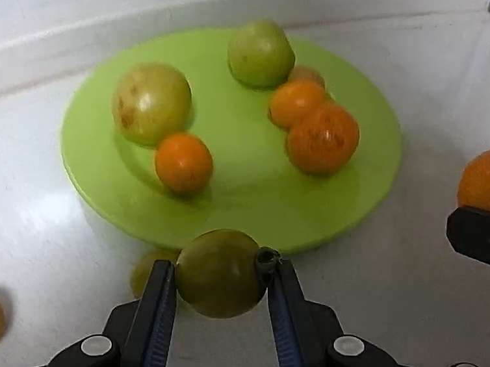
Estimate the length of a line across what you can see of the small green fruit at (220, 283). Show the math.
Actual size ≈ 2.7 cm
Opposite edges: (213, 230), (225, 318)
Size in the image = √((225 − 213)² + (318 − 230)²) = 89 px
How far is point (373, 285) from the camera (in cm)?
19.2
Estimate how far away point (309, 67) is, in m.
0.277
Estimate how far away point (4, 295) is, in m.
0.183
